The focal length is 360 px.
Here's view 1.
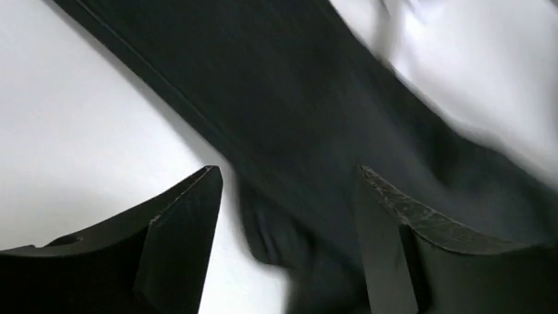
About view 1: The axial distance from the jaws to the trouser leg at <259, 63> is 0.127 m.
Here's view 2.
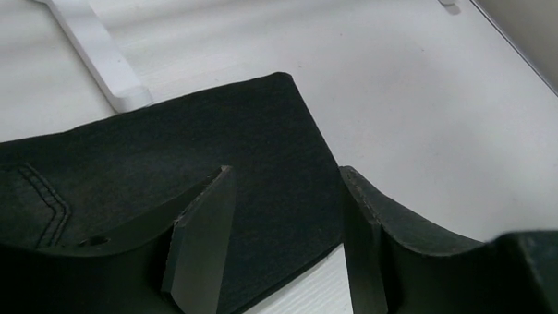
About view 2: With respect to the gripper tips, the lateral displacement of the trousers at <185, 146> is 0.088 m left.
